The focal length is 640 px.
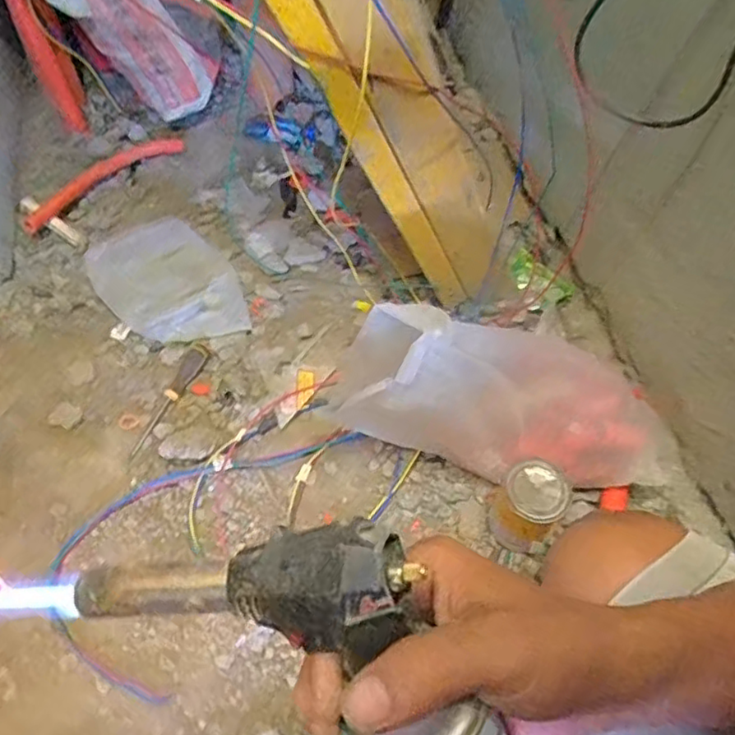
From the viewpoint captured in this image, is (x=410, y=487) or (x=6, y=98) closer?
(x=410, y=487)

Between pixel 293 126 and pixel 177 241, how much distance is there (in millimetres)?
399

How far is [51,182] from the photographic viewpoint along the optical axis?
1.354 m

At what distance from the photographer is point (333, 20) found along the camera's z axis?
0.692 meters

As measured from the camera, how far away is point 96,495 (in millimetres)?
890

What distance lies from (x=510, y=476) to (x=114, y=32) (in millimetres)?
1116

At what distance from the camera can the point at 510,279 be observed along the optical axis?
1.050 m

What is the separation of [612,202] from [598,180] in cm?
5.3

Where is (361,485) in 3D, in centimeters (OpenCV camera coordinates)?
(-0.9, 16.5, 88.9)

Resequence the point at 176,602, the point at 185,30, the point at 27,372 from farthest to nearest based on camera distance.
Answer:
1. the point at 185,30
2. the point at 27,372
3. the point at 176,602

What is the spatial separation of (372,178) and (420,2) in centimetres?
55.3

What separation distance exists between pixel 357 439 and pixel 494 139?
67.8 centimetres

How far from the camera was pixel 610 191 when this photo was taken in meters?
0.841

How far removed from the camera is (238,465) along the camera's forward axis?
35.40 inches

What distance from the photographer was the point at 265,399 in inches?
37.39

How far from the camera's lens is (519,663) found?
0.755 feet

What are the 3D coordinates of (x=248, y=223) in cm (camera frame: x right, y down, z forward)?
(-22.5, -27.3, 120.3)

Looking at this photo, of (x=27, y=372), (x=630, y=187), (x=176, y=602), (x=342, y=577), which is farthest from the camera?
(x=27, y=372)

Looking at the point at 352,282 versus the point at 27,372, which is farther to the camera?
the point at 352,282

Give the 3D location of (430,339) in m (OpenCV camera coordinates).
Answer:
(0.069, -0.031, 0.697)

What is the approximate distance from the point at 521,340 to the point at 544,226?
1.432 feet

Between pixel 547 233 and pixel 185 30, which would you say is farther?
pixel 185 30

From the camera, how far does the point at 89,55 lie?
1.351 m
